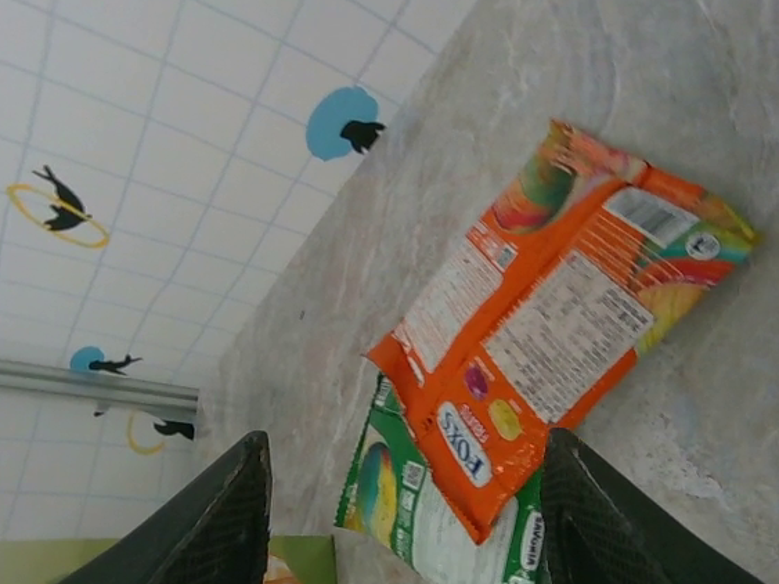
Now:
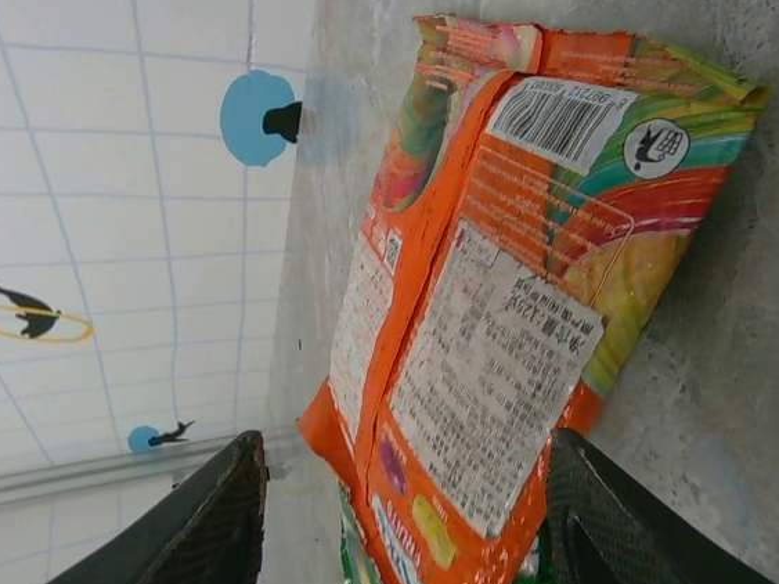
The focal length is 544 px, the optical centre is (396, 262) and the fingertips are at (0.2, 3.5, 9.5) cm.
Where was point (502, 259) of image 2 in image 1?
[600, 276]
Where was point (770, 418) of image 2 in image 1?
[718, 385]
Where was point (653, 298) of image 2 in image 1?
[682, 315]
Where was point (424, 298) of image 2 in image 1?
[529, 287]
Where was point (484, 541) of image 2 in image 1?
[545, 425]
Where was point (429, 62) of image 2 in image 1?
[553, 150]
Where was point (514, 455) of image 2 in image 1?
[580, 379]
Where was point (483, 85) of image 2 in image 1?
[604, 181]
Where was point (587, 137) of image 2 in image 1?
[668, 230]
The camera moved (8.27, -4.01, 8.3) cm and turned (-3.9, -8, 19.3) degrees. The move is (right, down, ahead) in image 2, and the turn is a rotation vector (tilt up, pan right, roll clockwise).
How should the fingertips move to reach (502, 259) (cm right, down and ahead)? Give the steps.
In image 1: (600, 276)
Lens distortion: small
With the camera's turn undone = (600, 276) rotated by (3.9, 8, -19.3) degrees = (678, 153)
Shift in x = 678 − 502 = 176 px
Pixels from centre = 678 − 396 = 282 px
Depth = (focal length × move right − pixels from centre × move ahead) ÷ shift = (544 × 8.27 − 282 × 8.3) ÷ 176 = (4498.88 − 2340.6) ÷ 176 = 2158.28 ÷ 176 = 12.3 cm
Right of the camera = (x − centre x) × depth ÷ focal length = (502 − 396) × 12.3 ÷ 544 = 2.4 cm
Down from the camera = (y − centre y) × depth ÷ focal length = (259 − 262) × 12.3 ÷ 544 = -0.1 cm
From the fingertips = (right, down, depth) − fingertips = (2.4, -0.1, 12.3) − (0.2, 3.5, 9.5) = (2.2, -3.6, 2.8) cm
Between the fingers? no
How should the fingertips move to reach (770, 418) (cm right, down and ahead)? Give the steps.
In image 1: (718, 385)
Lens distortion: small
With the camera's turn undone = (718, 385) rotated by (3.9, 8, -19.3) degrees = (846, 221)
Shift in y = 221 − 418 = -197 px
Pixels from centre = 221 − 262 = -41 px
Depth = (focal length × move down − pixels from centre × move ahead) ÷ shift = (544 × (-4.01) − (-41) × 8.3) ÷ (-197) = (-2181.44 − (-340.3)) ÷ (-197) = -1841.14 ÷ (-197) = 9.3 cm
Right of the camera = (x − centre x) × depth ÷ focal length = (770 − 396) × 9.3 ÷ 544 = 6.4 cm
Down from the camera = (y − centre y) × depth ÷ focal length = (418 − 262) × 9.3 ÷ 544 = 2.7 cm
From the fingertips = (right, down, depth) − fingertips = (6.4, 2.7, 9.3) − (0.2, 3.5, 9.5) = (6.2, -0.8, -0.2) cm
Between the fingers? no
